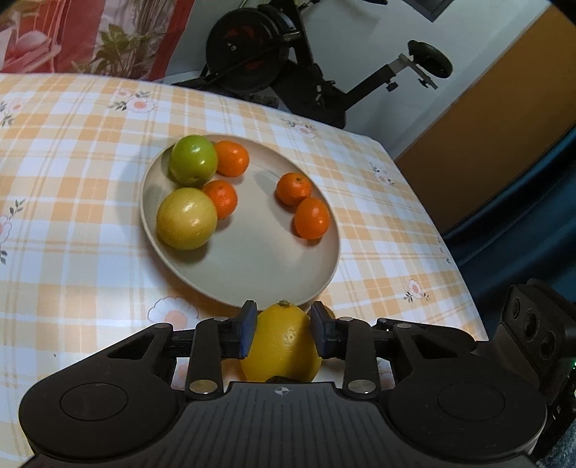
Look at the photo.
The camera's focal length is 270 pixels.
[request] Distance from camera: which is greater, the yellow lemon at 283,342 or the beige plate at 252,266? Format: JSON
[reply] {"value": "beige plate"}
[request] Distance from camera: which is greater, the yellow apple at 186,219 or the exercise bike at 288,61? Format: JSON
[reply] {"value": "exercise bike"}
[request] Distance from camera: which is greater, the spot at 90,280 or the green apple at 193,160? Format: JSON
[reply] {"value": "green apple at 193,160"}
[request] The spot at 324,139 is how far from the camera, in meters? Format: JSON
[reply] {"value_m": 0.445}
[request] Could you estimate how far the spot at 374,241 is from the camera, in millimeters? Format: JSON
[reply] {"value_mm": 350}
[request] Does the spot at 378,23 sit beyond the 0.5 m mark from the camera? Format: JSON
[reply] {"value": true}
